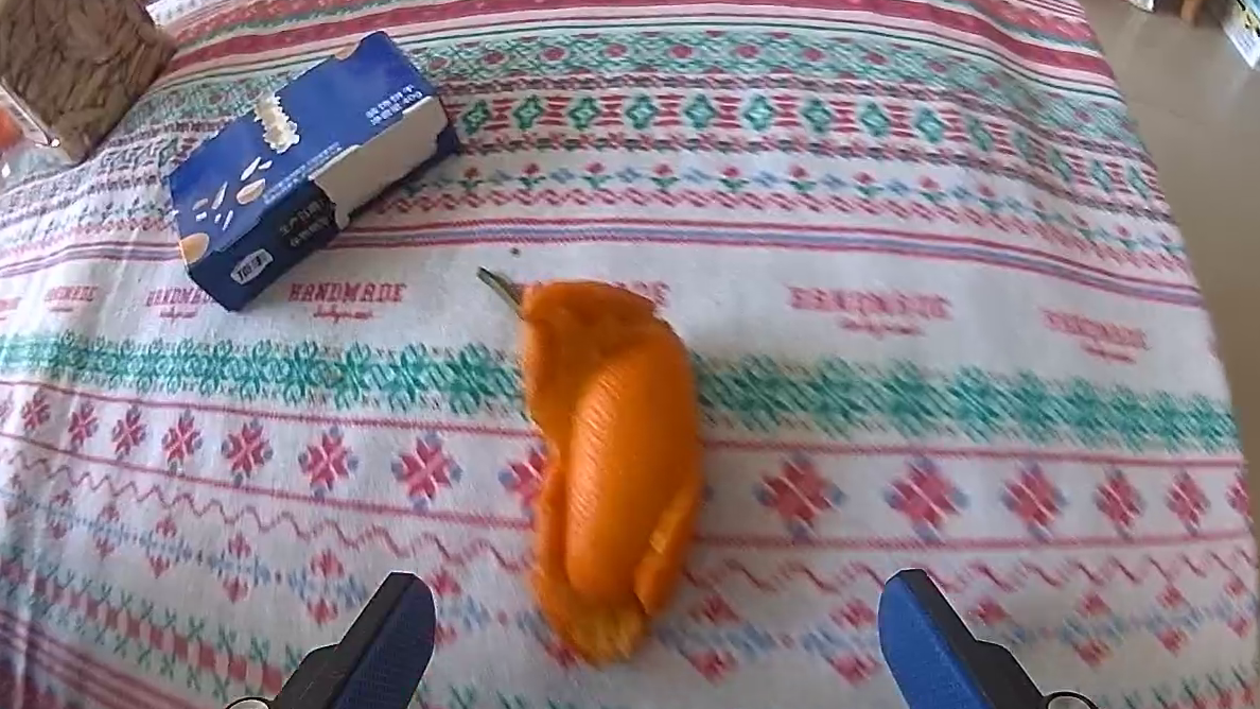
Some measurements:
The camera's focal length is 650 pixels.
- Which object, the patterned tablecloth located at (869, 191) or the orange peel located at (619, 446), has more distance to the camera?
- The patterned tablecloth lies farther out.
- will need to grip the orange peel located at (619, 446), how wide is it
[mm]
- Around 32 millimetres across.
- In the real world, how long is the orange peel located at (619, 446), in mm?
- Approximately 74 millimetres.
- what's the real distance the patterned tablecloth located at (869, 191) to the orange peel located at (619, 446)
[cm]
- Approximately 10.1 centimetres.
